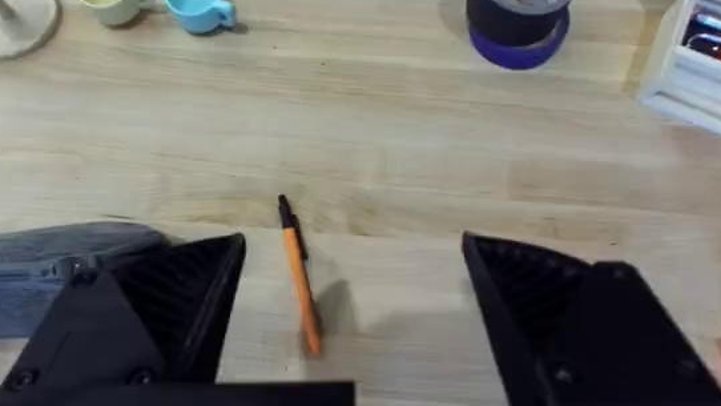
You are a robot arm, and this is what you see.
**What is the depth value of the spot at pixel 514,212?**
457 millimetres, roughly.

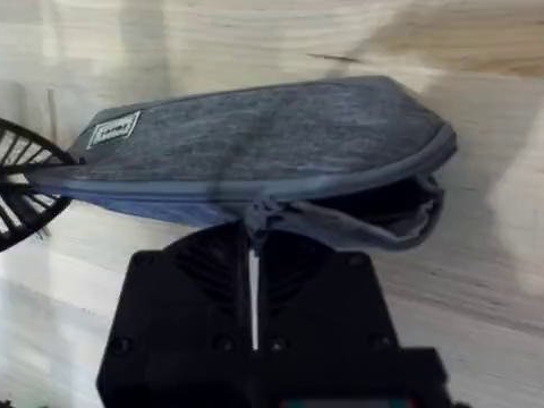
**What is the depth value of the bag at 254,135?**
194 millimetres, roughly.

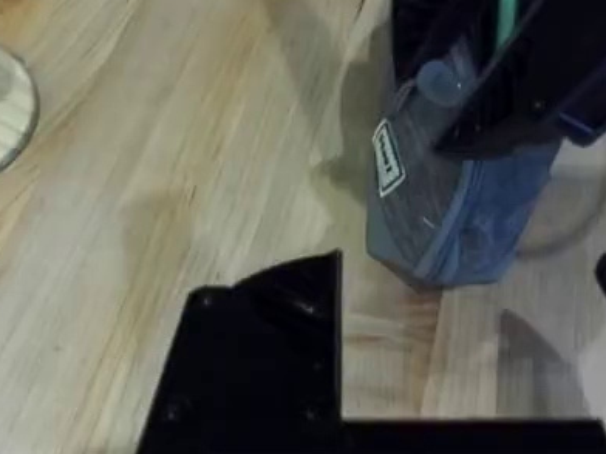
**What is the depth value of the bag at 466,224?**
255 millimetres, roughly.

